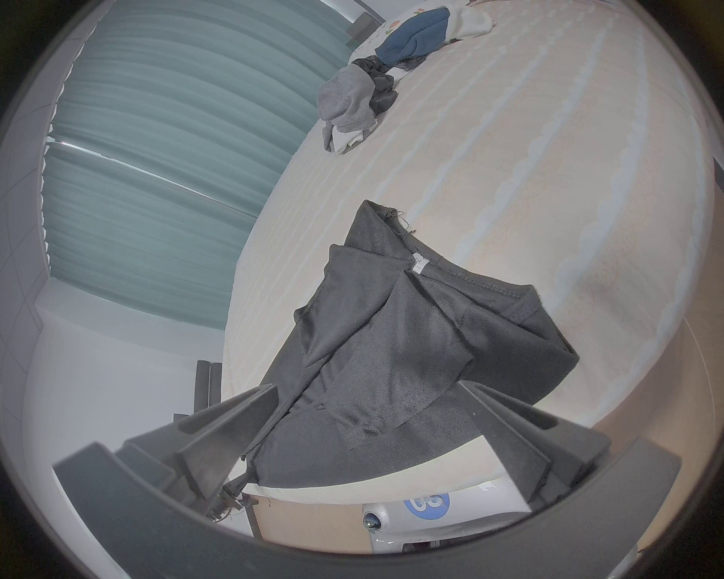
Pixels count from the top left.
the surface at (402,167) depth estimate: 23 cm
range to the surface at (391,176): 24 cm
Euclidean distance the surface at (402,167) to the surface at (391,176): 2 cm
